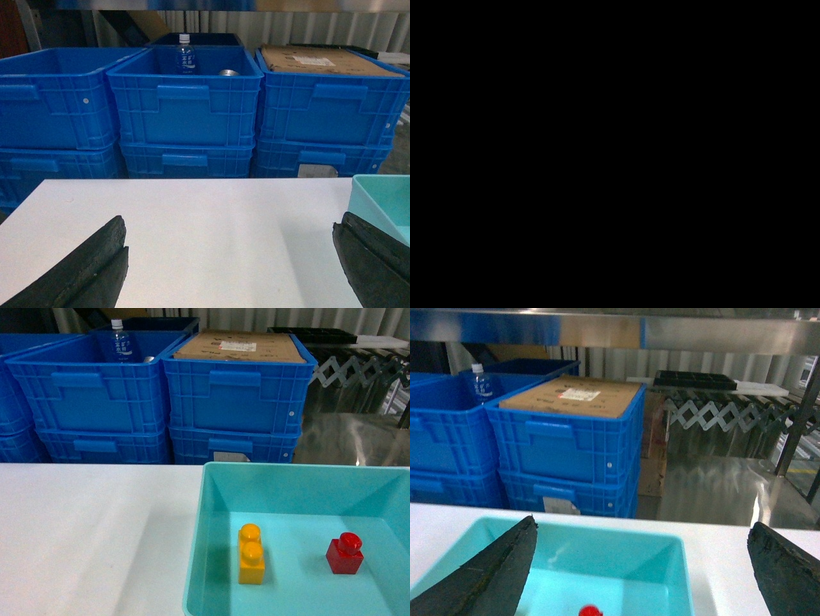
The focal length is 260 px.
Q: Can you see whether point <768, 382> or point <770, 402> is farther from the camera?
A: point <768, 382>
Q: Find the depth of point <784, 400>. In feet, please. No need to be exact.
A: 5
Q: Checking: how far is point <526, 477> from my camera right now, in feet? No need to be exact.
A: 2
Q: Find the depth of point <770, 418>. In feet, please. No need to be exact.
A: 5
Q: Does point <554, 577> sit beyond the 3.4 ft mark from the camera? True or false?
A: false
